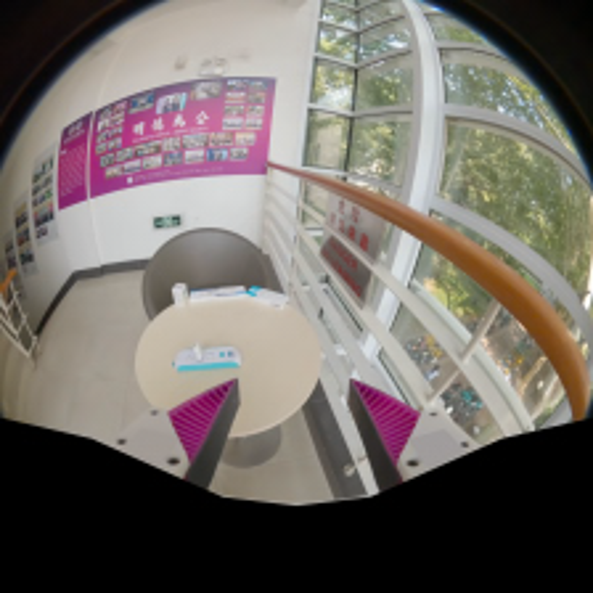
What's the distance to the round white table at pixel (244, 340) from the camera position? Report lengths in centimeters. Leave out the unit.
70.8
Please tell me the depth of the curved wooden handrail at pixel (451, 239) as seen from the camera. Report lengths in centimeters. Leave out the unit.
34.3
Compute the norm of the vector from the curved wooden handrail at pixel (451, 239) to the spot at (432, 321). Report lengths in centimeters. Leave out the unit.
20.4
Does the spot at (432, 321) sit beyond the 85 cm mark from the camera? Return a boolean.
false
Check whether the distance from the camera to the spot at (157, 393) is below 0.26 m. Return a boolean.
false
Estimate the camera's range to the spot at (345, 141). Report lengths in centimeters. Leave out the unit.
231.0
